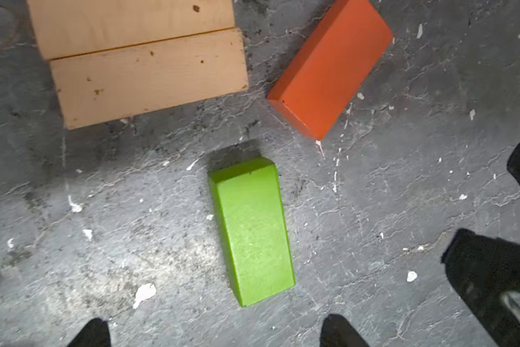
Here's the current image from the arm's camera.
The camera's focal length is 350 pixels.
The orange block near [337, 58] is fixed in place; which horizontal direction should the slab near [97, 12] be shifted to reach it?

right

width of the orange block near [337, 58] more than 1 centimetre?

Yep.

